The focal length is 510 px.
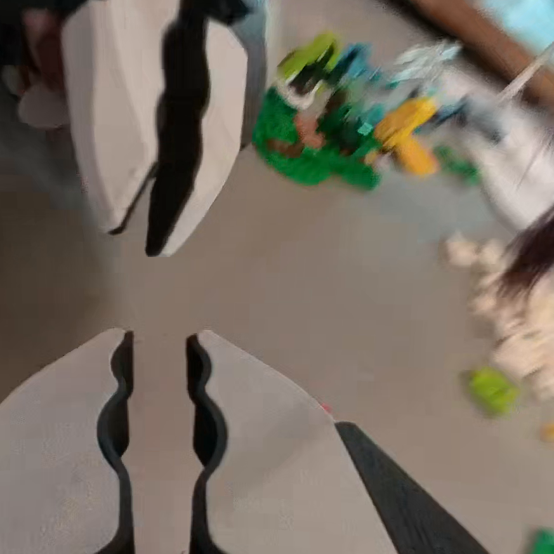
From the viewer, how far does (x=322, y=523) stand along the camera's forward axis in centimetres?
7.3

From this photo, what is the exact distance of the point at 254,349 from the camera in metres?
0.231

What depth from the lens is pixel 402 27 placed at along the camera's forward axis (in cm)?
65.7

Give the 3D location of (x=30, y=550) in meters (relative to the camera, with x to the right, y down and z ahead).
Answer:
(-0.033, 0.037, 0.060)

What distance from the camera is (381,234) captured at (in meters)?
0.362

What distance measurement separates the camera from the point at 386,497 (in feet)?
0.262

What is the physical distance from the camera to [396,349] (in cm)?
29.6

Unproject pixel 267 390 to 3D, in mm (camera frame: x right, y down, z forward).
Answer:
(-2, 23, 102)

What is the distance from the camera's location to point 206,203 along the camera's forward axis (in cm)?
16.6

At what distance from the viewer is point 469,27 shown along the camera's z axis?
2.326ft

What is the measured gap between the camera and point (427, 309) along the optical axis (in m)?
0.341
